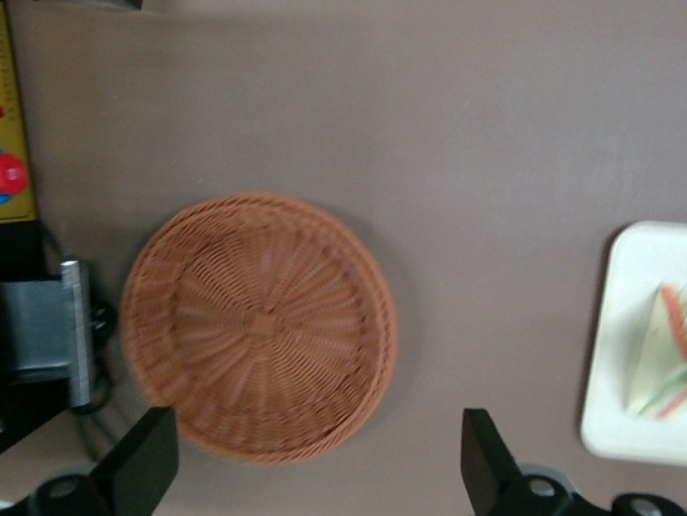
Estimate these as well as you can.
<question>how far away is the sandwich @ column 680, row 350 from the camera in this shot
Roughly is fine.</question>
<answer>0.44 metres.</answer>
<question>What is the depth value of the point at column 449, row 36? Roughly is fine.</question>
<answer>0.50 metres.</answer>
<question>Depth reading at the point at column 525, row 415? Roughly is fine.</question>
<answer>0.55 metres.</answer>
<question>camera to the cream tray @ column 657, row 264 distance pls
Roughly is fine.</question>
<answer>0.51 metres.</answer>
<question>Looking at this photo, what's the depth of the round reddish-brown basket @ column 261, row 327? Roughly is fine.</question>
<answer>0.55 metres.</answer>
